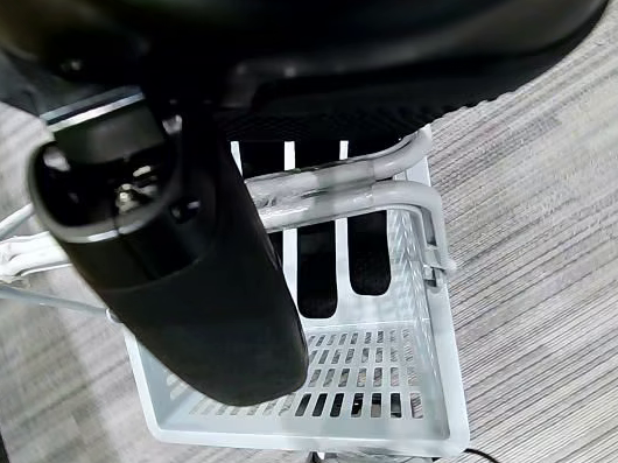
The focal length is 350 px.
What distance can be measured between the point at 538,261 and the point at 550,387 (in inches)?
7.57

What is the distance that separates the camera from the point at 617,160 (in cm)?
60.2

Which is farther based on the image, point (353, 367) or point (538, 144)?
point (538, 144)

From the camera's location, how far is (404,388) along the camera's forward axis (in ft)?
1.02

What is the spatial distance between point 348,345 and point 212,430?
0.597 feet

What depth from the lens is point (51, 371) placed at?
0.67 metres

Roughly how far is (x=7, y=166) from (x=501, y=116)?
107.8 centimetres

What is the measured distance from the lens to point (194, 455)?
0.59 meters

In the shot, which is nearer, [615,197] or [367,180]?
[367,180]

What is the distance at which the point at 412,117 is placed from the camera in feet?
0.22

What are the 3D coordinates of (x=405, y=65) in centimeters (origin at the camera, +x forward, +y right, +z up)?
(5.0, 1.3, 2.2)

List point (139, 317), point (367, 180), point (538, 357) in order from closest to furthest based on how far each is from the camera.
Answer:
point (139, 317) → point (367, 180) → point (538, 357)

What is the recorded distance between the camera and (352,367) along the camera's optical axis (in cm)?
35.7

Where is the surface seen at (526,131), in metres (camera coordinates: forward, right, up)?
(0.640, 0.374, 0.172)

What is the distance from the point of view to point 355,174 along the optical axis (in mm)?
105

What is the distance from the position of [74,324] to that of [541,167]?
3.033 feet

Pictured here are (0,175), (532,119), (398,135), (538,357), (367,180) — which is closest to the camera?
(398,135)

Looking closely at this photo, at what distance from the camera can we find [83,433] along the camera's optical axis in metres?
0.63

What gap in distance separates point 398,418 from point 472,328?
0.35 metres

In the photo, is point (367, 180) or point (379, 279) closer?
point (367, 180)

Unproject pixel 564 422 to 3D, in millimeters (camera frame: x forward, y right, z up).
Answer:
(519, 375, -281)

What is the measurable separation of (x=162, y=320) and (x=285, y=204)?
0.06 metres

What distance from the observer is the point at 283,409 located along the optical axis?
1.004ft
